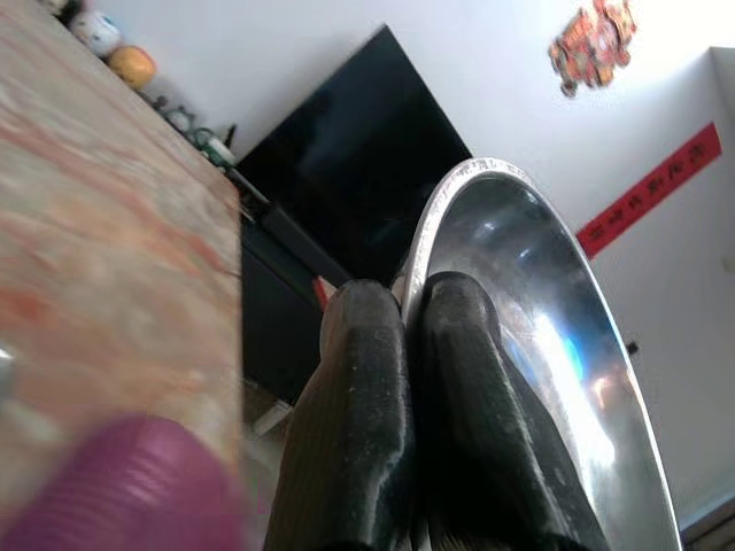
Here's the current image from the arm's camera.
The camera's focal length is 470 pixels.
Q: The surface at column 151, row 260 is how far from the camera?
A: Looks like 43.1 centimeters.
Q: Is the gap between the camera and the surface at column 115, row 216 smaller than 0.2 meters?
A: no
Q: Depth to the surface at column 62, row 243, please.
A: 34.0 centimeters or so.
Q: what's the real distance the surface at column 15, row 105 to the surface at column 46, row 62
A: Just about 17.7 centimeters.
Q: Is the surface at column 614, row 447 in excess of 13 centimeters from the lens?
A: yes
